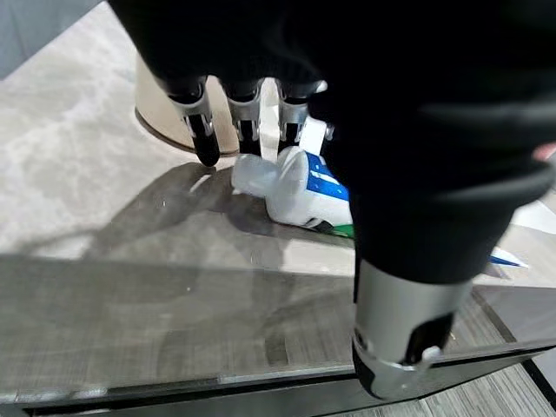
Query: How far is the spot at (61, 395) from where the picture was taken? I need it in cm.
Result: 17.0 cm
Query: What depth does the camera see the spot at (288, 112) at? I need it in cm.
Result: 16.1 cm
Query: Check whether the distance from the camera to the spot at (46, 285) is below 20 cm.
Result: Yes
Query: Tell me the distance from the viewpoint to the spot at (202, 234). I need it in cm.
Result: 13.0 cm
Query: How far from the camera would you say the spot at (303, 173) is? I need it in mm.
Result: 160 mm
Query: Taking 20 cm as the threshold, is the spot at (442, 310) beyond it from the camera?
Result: No
